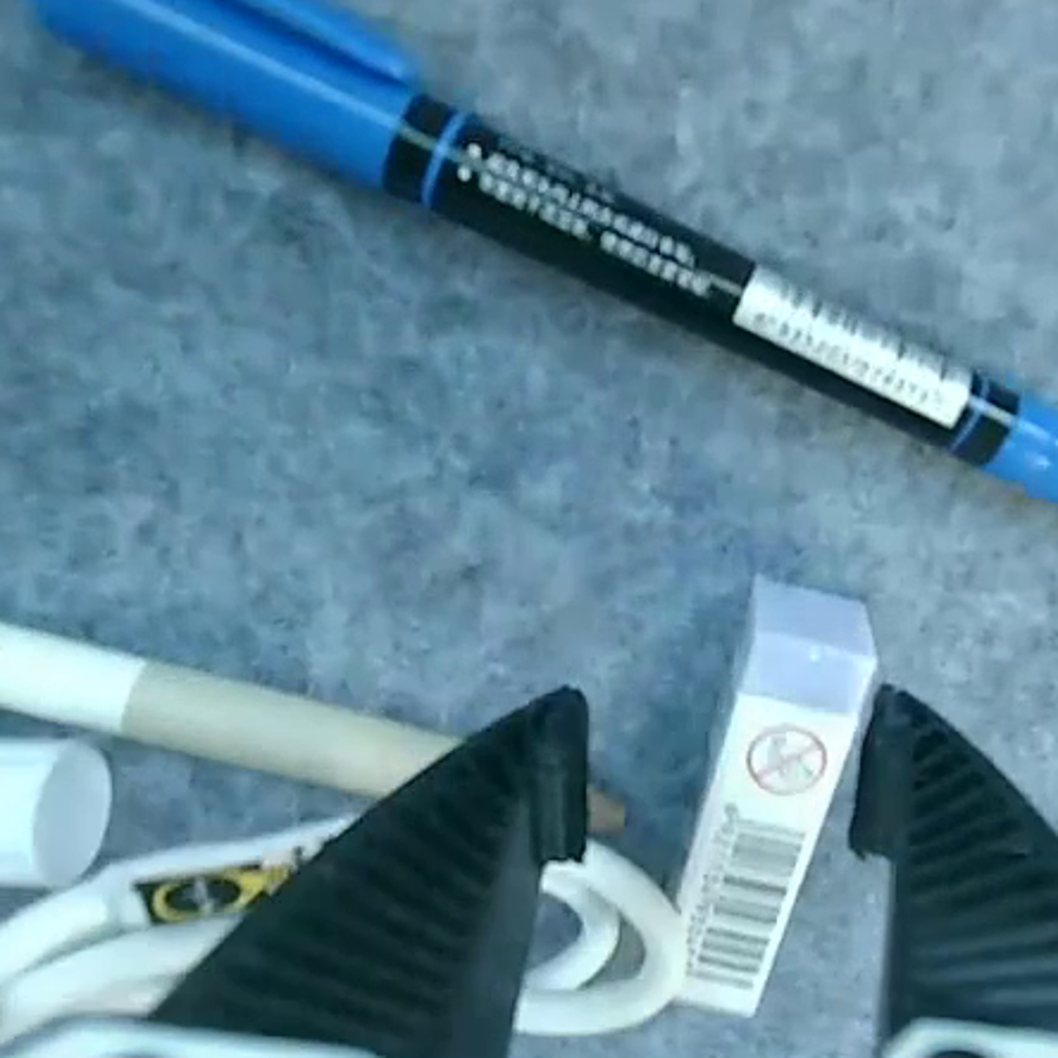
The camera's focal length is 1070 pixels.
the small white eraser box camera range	13.8 cm
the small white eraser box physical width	1.6 cm
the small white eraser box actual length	6.2 cm
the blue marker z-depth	11.9 cm
